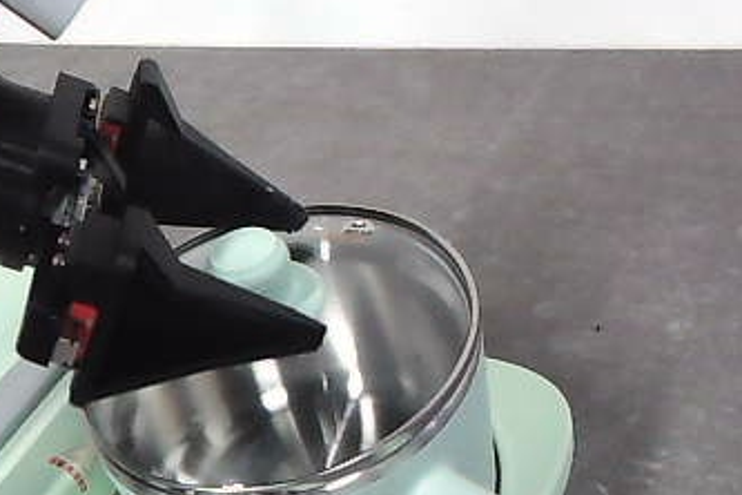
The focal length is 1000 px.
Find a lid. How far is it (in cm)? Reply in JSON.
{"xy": [393, 315], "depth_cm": 40.8}
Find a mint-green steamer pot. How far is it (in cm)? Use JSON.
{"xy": [308, 493], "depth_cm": 33.1}
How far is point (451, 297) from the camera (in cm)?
38.5
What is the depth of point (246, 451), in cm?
40.4
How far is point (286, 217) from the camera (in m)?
0.397
